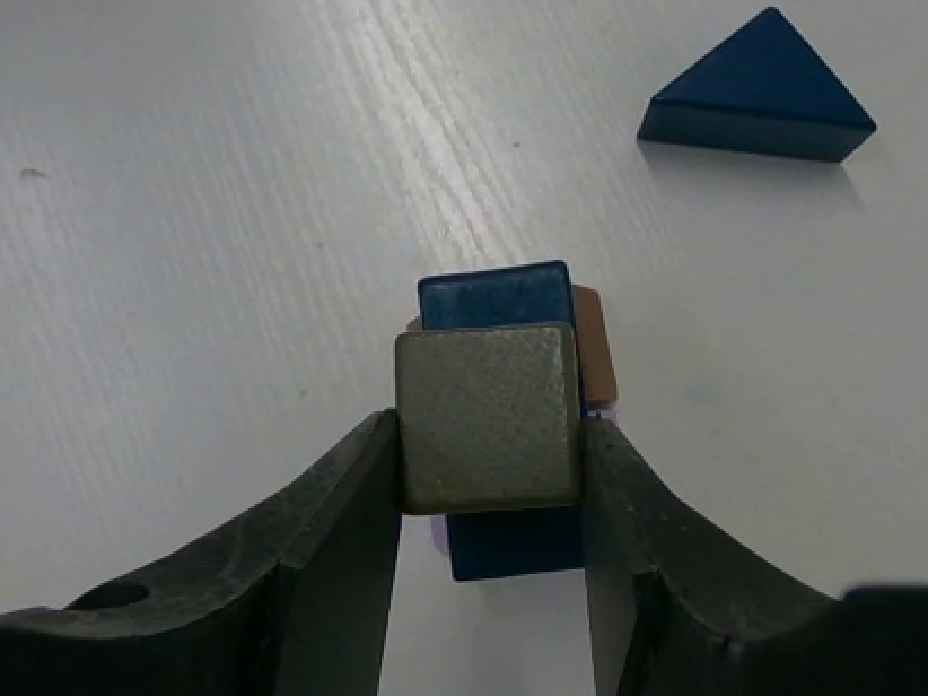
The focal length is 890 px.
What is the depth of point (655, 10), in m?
0.251
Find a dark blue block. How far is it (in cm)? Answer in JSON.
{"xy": [764, 93], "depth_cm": 21.7}
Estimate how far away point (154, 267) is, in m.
0.243
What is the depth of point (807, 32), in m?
0.249
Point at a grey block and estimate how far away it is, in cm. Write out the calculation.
Location: (488, 398)
Opposite edges: (482, 330), (495, 510)
Span in pixels = √((495 − 482)² + (510 − 330)²) = 180 px
True span ≈ 2.8 cm
Distance from the camera = focal length × true span / span in pixels = 890 × 2.8 / 180 = 13.8 cm
